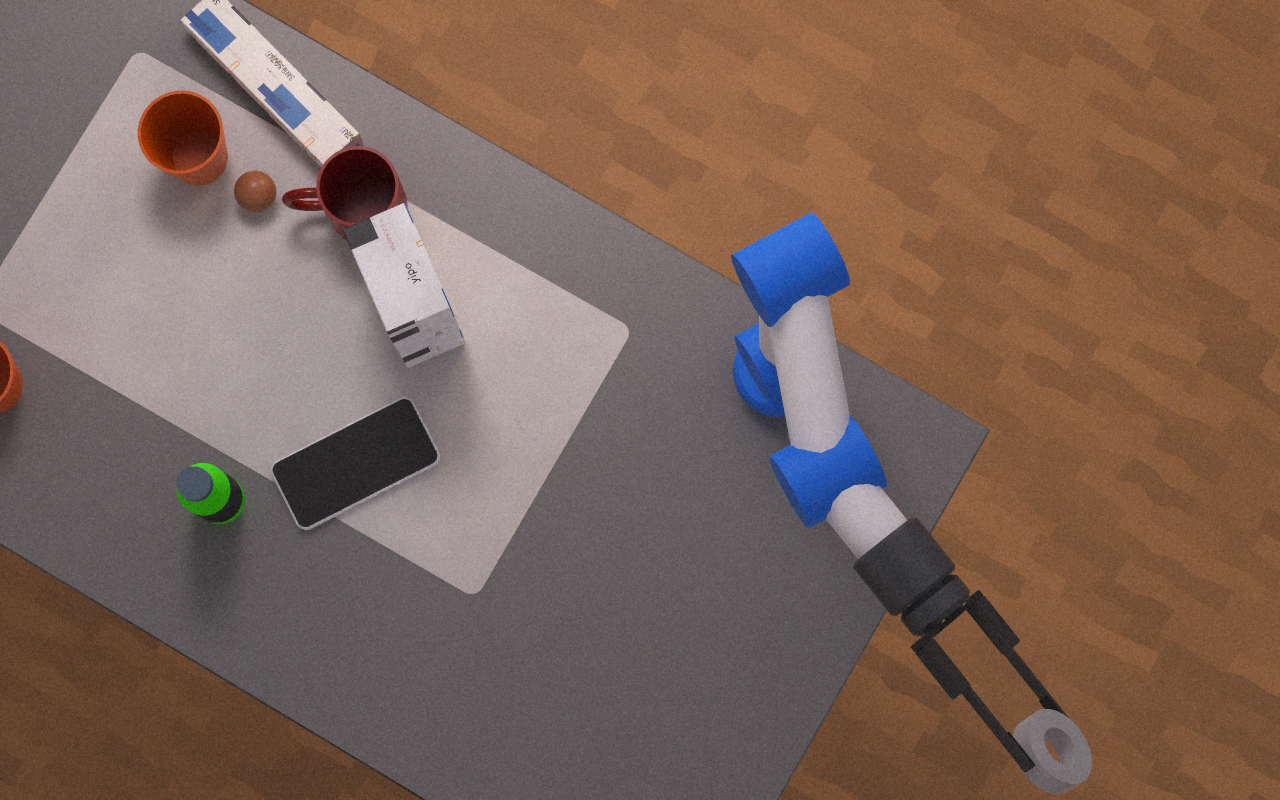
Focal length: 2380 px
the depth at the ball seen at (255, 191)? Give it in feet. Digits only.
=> 7
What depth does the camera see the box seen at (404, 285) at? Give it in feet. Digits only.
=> 7
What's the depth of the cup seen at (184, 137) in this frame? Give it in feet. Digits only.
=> 7
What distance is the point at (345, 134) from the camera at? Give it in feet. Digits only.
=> 7
